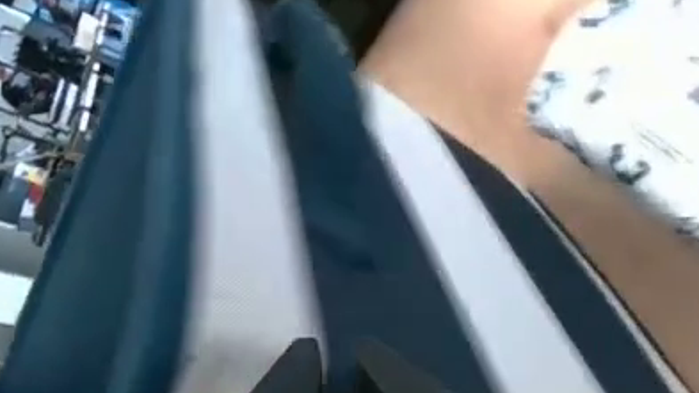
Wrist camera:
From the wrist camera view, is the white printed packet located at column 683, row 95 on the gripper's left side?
No.
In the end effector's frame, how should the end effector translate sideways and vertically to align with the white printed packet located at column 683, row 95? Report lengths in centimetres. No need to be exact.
The gripper should go 16 cm right and 4 cm up.
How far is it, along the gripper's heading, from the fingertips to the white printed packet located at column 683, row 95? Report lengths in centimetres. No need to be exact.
Around 16 cm forward.
